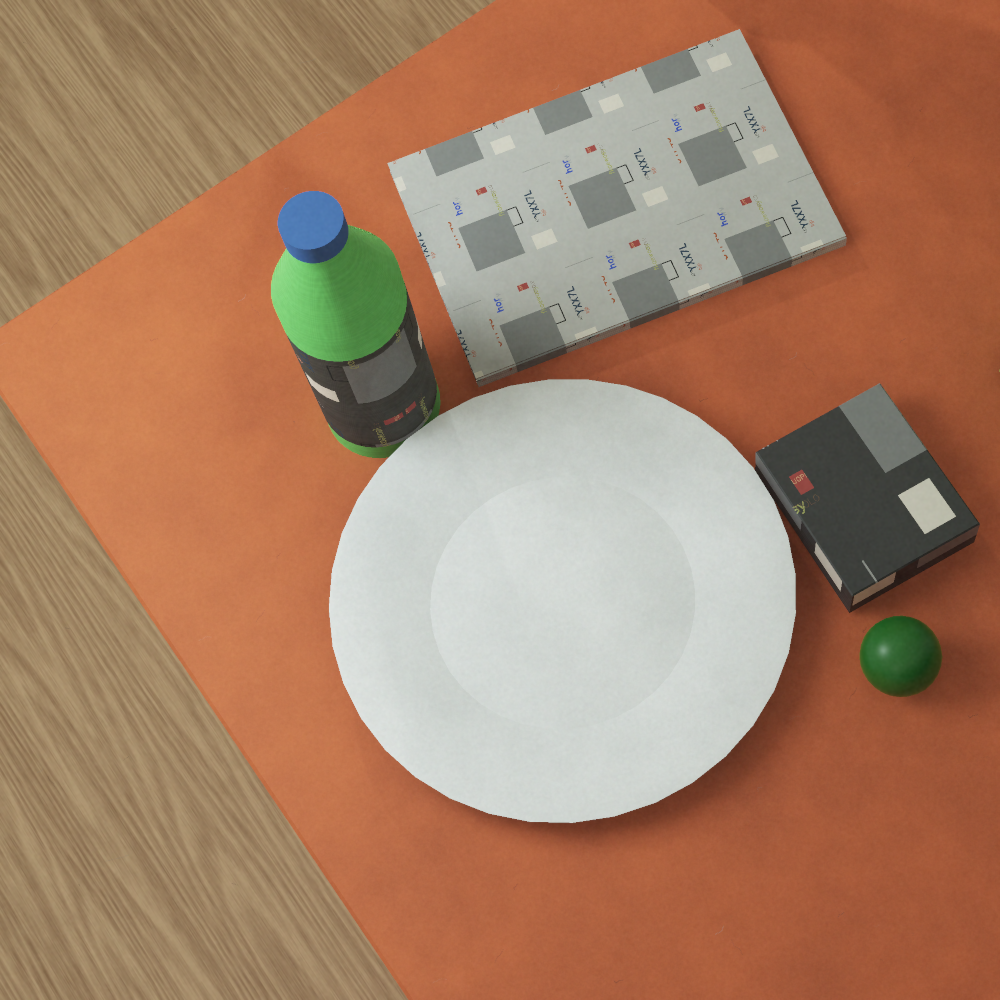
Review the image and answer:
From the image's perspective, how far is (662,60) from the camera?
1119mm

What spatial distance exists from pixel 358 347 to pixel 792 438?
0.760ft

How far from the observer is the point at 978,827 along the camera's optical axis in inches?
37.43

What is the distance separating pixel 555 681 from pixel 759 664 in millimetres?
103

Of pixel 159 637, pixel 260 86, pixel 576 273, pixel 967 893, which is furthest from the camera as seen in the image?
pixel 260 86

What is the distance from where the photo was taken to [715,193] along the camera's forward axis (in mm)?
1084

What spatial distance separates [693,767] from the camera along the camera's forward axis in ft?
3.147

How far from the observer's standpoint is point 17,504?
6.544 feet

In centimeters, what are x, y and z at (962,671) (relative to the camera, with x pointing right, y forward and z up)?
(23.0, 98.0, -8.5)

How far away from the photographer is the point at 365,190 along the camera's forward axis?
1119mm

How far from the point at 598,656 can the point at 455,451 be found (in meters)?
0.134

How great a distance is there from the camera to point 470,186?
1102mm

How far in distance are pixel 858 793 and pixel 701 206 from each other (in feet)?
1.095

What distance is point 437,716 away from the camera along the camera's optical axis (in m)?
0.989

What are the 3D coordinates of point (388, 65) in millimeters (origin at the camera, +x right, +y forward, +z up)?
(-121, 2142, 473)

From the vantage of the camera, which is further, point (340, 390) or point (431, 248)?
point (431, 248)

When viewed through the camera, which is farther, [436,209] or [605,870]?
[436,209]
